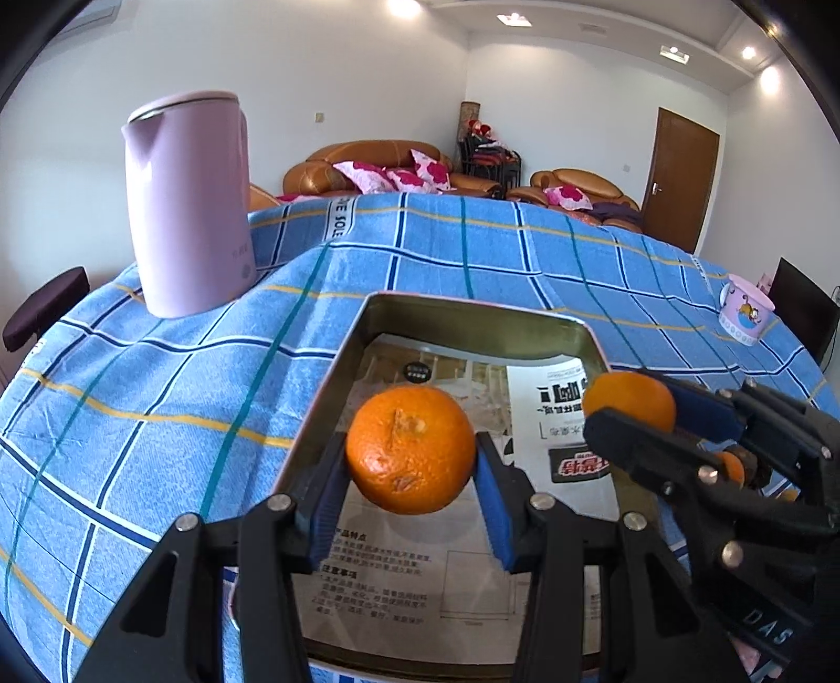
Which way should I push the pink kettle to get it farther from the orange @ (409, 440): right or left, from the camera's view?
left
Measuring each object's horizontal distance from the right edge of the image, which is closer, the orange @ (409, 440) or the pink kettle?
the orange
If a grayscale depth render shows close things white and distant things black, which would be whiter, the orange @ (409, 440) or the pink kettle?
the orange
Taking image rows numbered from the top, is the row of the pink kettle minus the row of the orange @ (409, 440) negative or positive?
negative
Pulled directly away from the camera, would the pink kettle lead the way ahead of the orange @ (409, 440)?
yes
